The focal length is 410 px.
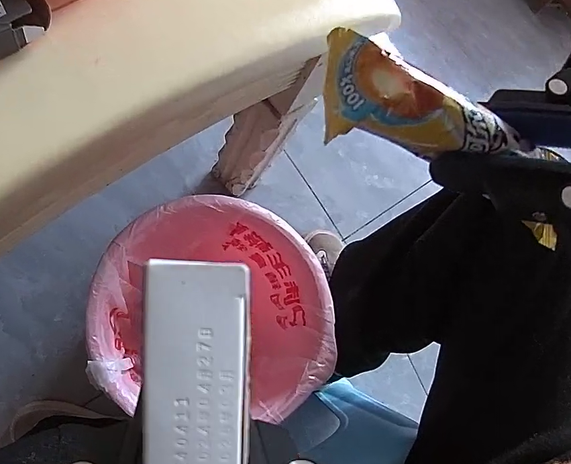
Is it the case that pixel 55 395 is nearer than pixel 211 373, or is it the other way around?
pixel 211 373

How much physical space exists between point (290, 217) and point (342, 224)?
10.8 centimetres

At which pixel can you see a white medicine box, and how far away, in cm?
(196, 400), 6.8 cm

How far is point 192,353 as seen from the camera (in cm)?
7.0

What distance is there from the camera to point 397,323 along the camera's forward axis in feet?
1.613

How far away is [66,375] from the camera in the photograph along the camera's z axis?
1.848 ft

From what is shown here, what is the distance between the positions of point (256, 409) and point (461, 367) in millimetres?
226

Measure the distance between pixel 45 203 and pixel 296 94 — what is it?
29.1 cm

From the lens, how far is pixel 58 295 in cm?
59.3

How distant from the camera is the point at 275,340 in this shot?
52.8cm

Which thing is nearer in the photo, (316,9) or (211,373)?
(211,373)

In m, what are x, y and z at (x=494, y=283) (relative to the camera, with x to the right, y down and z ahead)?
(0.201, 0.040, 0.356)

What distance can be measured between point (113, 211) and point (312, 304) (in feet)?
1.307

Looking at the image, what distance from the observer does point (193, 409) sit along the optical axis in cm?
6.7

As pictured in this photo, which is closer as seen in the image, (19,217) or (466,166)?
(466,166)

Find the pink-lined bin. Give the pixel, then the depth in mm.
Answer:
[300, 346], 460 mm

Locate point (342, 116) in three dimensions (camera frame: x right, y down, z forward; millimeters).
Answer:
(17, -32, 111)

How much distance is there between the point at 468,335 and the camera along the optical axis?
373 millimetres

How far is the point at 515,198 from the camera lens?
114 millimetres
